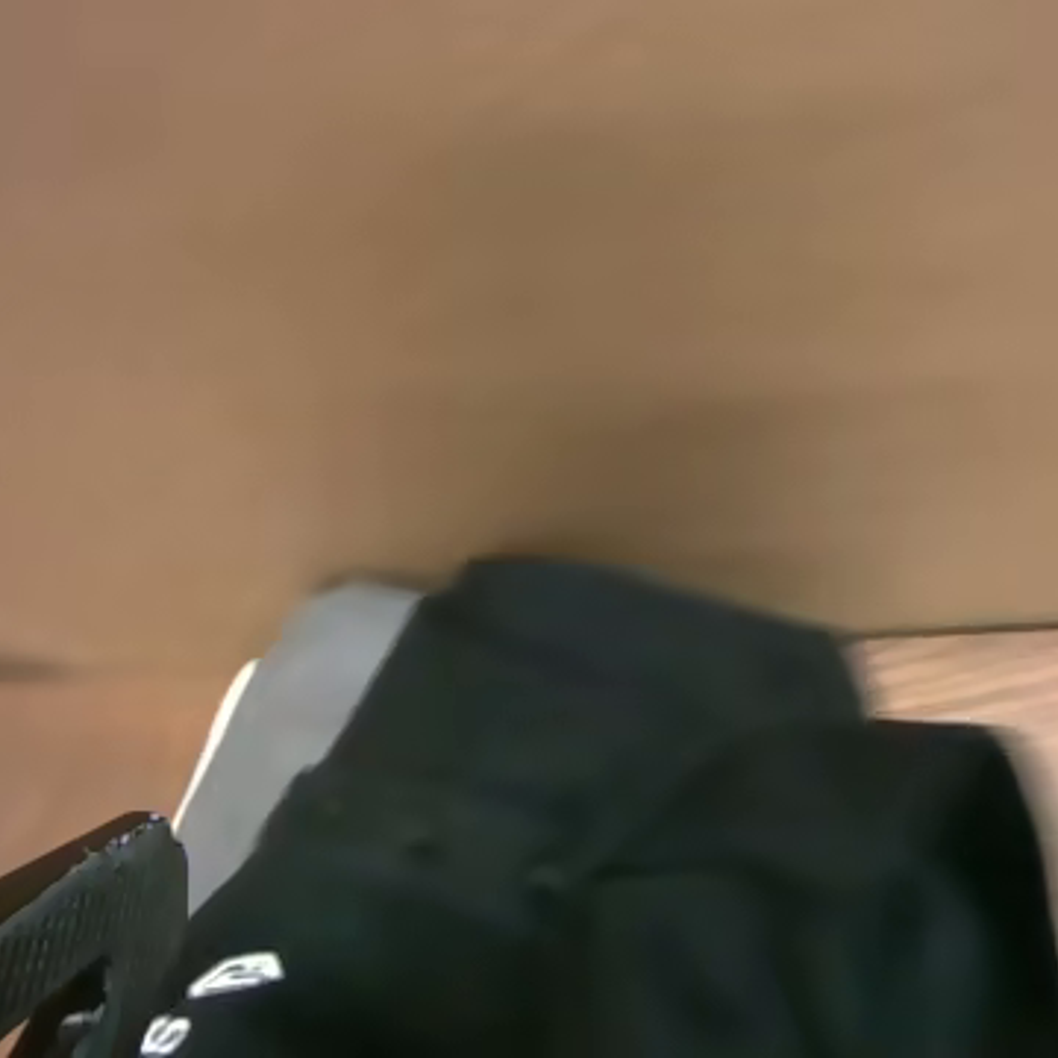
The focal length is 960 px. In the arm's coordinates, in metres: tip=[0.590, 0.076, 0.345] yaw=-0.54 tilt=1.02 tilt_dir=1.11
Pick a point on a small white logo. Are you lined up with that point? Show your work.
Small white logo: at (245, 971)
Going straight down, the gripper lands at: (720, 1027)
Gap right in the picture ~ -0.138 m
Gap up in the picture ~ 0.014 m
Picture right, in the arm's axes = (cos(yaw), sin(yaw)) = (cos(-0.54), sin(-0.54)) = (0.858, -0.514)
Picture up, in the arm's axes = (-sin(yaw), cos(yaw)) = (0.514, 0.858)
Move = gap right * picture right + gap up * picture up = -0.138 * (0.858, -0.514) + 0.014 * (0.514, 0.858) = (-0.111, 0.083) m
New position = tip + move = (0.590, 0.076) + (-0.111, 0.083) = (0.479, 0.159) m
Length of the move = sqrt((-0.111)**2 + 0.083**2) = 0.139 m
Lined up (within 0.02 m)? 0.139 >= 0.02, so no
